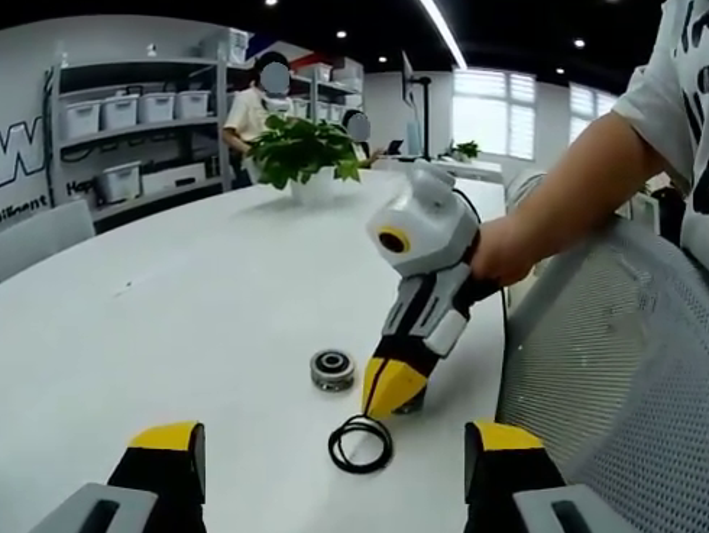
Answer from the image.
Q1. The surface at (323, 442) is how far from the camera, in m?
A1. about 0.206 metres

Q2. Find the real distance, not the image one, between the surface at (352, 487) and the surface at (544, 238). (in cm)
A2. about 26.3 centimetres

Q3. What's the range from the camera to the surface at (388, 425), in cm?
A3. about 22.2 centimetres

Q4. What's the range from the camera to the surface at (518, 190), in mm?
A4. about 1095 millimetres

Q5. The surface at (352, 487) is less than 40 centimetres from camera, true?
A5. yes

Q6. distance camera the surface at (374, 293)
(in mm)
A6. about 424 millimetres

